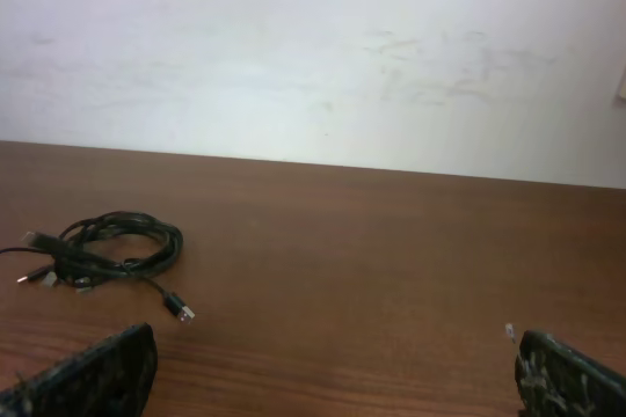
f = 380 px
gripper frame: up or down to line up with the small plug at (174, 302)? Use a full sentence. In the gripper's frame, pointing straight at the small plug at (174, 302) requires the gripper to move down.
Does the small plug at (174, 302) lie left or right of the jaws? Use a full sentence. Compared with the jaws, the small plug at (174, 302) is off to the left.
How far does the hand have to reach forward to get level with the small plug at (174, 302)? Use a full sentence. The along-axis distance from the fingertips to the small plug at (174, 302) works out to 7.7 inches.
